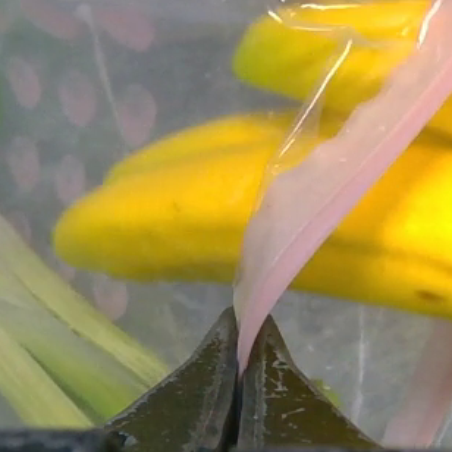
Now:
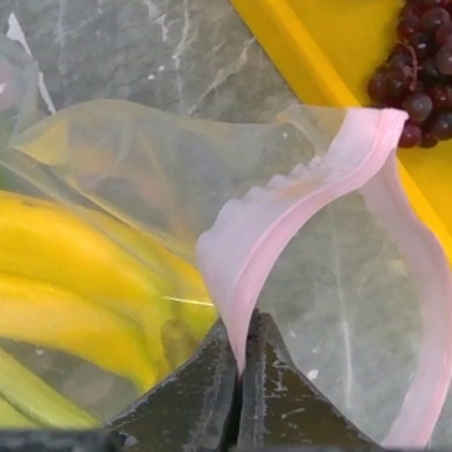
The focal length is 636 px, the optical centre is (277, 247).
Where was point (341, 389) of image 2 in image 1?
[350, 409]
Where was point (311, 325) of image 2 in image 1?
[329, 342]
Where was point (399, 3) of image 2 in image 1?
out of view
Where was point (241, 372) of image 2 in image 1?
on the gripper
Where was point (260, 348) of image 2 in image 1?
on the gripper
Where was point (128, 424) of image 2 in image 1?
on the gripper
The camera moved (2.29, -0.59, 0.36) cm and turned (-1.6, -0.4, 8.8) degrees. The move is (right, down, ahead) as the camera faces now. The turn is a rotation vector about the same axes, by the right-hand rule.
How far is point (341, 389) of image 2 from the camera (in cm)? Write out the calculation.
Same point in image 1: (350, 409)
Lens distortion: small
Corrected for the turn = (350, 409) rotated by (1.6, 0.4, -8.8) degrees = (376, 377)
Parallax in x = 376 - 341 = 35 px
Pixels from centre = 376 - 277 = 99 px
Depth = (focal length · move right - pixels from centre · move ahead) / parallax = (636 · 2.29 - 99 · 0.36) / 35 = (1456.44 - 35.64) / 35 = 1420.8 / 35 = 40.6 cm
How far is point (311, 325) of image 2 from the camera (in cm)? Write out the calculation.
Same point in image 1: (329, 342)
Lens distortion: small
Corrected for the turn = (329, 342) rotated by (1.6, 0.4, -8.8) degrees = (346, 315)
Parallax in x = 346 - 311 = 35 px
Pixels from centre = 346 - 277 = 69 px
Depth = (focal length · move right - pixels from centre · move ahead) / parallax = (636 · 2.29 - 69 · 0.36) / 35 = (1456.44 - 24.84) / 35 = 1431.6 / 35 = 40.9 cm
